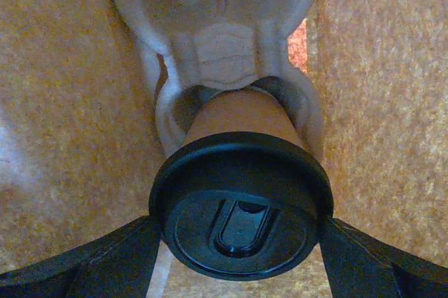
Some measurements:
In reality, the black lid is 8 cm wide.
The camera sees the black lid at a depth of 12 cm.
